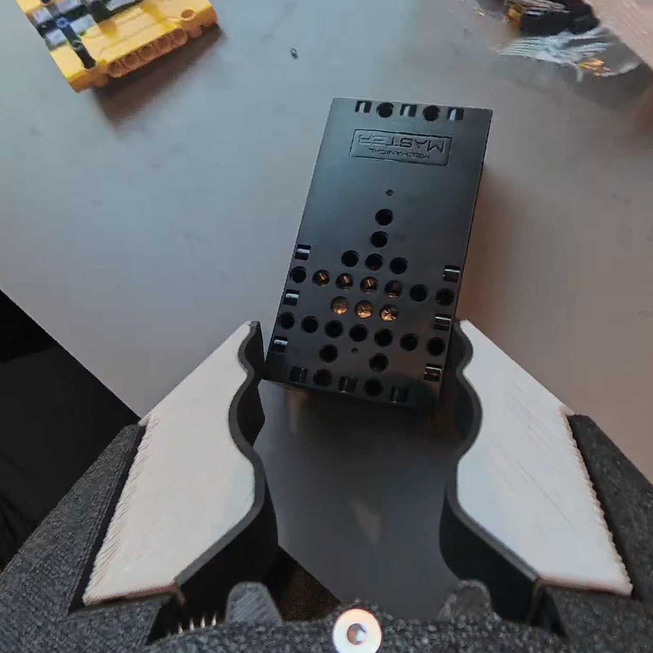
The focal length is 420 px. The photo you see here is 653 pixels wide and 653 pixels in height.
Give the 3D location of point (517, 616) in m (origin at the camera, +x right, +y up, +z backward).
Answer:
(0.030, -0.046, -0.060)

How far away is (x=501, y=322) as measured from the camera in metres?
0.147

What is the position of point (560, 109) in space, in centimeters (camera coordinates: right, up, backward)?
(9.3, 8.3, -16.7)

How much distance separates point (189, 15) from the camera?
0.214 meters

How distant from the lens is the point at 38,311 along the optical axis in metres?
0.192

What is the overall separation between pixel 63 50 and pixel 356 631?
255 mm

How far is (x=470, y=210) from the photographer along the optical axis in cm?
13.7

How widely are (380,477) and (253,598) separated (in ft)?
0.297

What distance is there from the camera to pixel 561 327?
0.465 feet

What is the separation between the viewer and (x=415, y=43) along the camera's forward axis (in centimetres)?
19.1

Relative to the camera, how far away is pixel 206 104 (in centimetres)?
20.6

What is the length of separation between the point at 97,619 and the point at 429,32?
0.226 metres

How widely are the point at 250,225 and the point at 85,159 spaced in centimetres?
9.0

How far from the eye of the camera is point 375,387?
5.20 inches

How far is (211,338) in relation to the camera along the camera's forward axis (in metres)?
0.171

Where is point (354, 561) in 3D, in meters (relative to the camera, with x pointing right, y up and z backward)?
(0.010, -0.080, -0.133)
